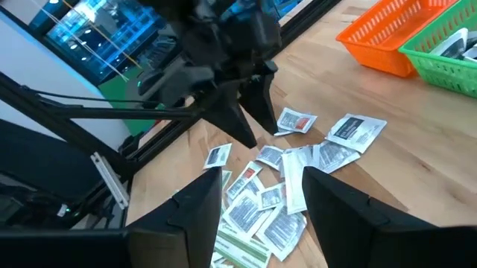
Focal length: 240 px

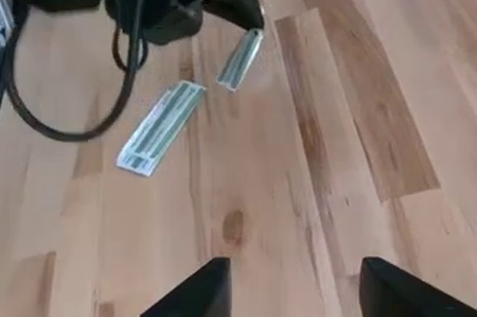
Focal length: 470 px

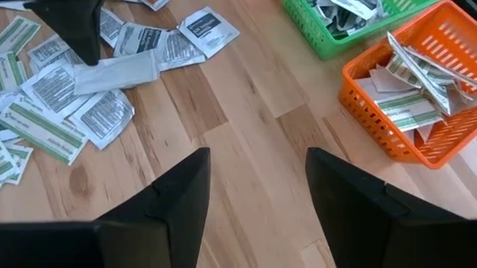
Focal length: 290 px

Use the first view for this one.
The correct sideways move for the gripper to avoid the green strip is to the right.
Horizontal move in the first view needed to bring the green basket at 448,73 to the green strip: left.
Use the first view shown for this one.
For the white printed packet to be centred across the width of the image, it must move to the left.
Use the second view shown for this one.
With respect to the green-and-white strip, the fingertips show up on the right side of the frame.
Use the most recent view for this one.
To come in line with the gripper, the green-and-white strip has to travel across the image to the right.
